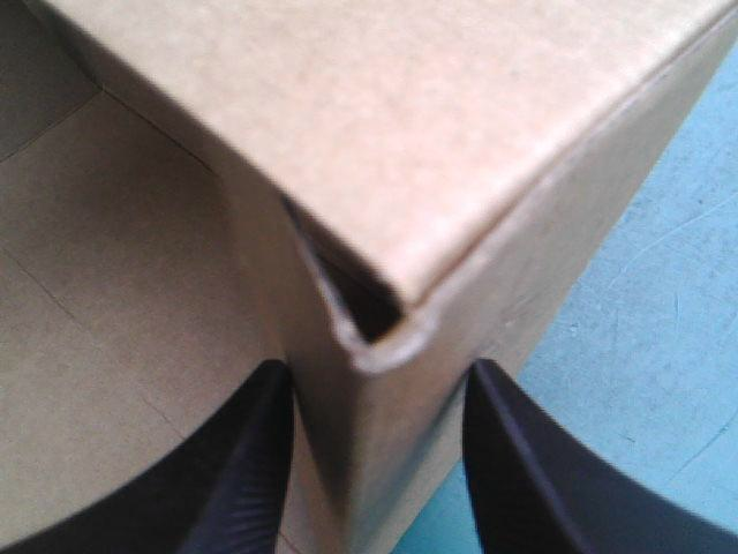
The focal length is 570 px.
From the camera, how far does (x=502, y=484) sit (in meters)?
0.09

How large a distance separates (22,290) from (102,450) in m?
0.09

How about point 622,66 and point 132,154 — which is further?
point 132,154

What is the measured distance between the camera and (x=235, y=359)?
0.812ft

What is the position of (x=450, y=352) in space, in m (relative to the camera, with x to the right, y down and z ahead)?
(0.014, 0.017, 0.095)

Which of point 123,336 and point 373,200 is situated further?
point 123,336

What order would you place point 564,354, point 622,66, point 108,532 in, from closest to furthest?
point 108,532, point 622,66, point 564,354

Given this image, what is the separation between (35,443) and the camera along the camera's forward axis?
0.771ft

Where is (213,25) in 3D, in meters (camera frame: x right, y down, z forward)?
(-0.025, -0.036, 0.092)

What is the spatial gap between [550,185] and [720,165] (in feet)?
0.84

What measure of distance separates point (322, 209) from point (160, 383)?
0.20 meters

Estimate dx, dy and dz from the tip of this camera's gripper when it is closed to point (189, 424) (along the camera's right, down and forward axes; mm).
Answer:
(-75, 40, 114)

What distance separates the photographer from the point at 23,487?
0.23 metres

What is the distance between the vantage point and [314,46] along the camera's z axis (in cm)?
8.9

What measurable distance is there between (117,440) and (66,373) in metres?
0.04

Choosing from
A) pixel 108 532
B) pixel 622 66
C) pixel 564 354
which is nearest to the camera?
pixel 108 532

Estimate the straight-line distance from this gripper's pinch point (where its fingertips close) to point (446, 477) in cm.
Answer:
12.7

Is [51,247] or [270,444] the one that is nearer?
[270,444]

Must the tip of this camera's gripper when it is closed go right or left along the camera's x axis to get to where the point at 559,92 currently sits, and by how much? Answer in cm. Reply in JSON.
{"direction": "right", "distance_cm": 2.6}

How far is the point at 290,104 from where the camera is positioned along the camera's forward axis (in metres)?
0.08

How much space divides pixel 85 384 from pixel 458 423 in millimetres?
166

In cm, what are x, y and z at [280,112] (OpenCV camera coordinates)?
(-1.3, -2.0, 8.2)

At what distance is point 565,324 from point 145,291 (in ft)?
0.62

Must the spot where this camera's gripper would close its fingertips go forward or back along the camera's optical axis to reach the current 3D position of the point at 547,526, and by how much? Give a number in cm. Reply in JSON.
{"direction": "back", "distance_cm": 5.3}

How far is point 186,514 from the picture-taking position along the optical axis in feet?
0.22

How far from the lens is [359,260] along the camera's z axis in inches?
2.83

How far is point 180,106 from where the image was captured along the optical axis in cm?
8.3
